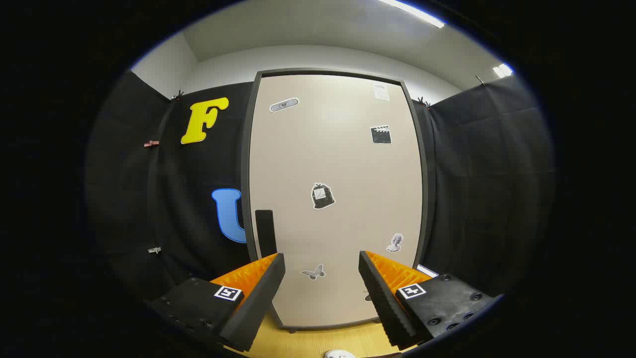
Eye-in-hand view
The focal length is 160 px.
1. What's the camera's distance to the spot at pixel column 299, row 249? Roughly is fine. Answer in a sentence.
The estimated depth of the spot at pixel column 299, row 249 from the camera is 0.26 meters.
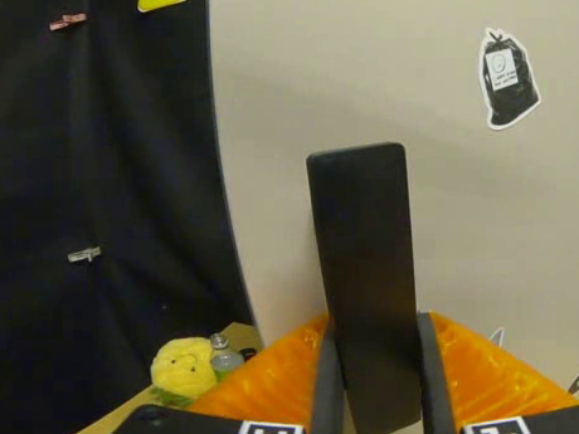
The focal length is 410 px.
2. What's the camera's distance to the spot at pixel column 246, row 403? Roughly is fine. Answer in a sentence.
The estimated depth of the spot at pixel column 246, row 403 from the camera is 0.10 meters.
